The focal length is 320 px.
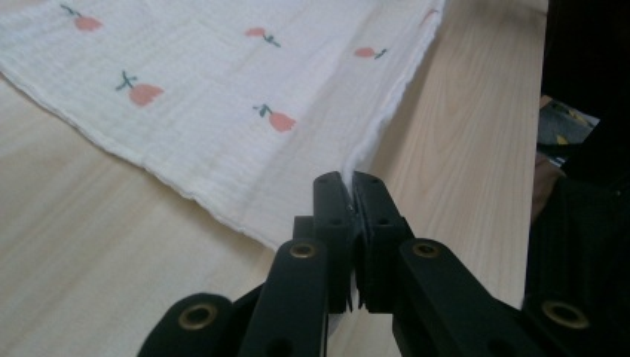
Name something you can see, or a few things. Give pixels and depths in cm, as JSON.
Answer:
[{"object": "cloth", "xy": [225, 97], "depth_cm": 19.9}]

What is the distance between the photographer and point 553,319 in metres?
0.05

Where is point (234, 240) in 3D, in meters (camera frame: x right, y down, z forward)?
(-0.038, 0.030, 0.154)

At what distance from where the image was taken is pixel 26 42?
18.6 centimetres

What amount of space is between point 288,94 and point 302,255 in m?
0.16

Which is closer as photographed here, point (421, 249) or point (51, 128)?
point (421, 249)

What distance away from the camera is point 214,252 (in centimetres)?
14.9

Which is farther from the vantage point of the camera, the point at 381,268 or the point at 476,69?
the point at 476,69

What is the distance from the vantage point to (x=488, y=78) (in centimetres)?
28.3

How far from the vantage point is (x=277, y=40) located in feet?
0.78

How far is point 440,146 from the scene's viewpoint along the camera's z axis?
222mm

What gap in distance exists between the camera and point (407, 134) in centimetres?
22.1

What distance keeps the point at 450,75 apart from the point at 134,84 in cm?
23.9

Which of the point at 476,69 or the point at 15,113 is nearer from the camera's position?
the point at 15,113

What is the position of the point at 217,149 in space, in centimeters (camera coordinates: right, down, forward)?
(-5.3, -1.6, 17.8)

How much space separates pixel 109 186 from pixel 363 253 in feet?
0.44

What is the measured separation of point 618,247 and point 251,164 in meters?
0.30

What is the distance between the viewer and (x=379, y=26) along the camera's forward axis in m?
0.28
